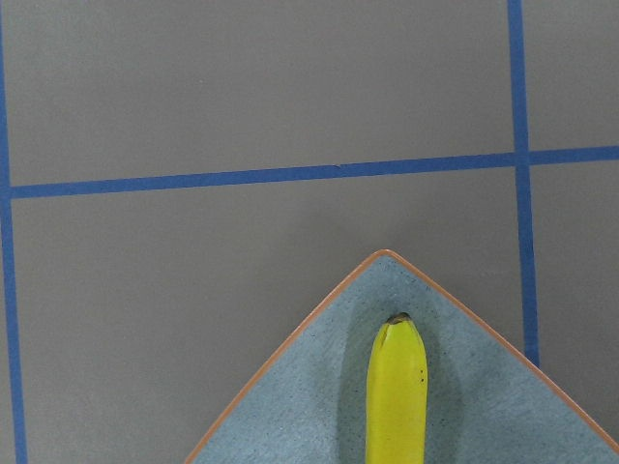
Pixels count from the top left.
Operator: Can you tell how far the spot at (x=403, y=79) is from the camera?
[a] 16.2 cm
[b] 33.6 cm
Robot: b
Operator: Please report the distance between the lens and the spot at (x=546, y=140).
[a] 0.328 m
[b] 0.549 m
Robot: a
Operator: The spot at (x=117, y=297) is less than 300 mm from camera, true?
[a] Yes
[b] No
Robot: b
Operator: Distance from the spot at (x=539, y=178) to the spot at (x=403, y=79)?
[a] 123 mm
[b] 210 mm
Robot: a
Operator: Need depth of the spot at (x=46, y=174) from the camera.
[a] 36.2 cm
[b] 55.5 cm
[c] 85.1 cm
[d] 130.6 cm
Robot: a
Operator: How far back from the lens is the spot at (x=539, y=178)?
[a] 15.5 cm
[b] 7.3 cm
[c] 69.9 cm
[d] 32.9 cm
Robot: d
